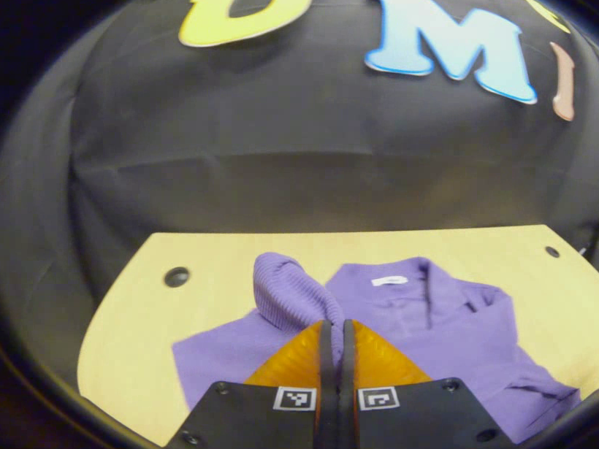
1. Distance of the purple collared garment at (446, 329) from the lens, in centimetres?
Its depth is about 23.2 centimetres.
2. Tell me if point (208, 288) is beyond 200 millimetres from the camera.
Yes
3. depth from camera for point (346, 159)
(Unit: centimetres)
About 44.5 centimetres from the camera.
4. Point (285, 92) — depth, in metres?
That's 0.394 metres.
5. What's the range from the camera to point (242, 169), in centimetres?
I'd estimate 48.3 centimetres.
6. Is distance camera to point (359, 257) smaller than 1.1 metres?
Yes
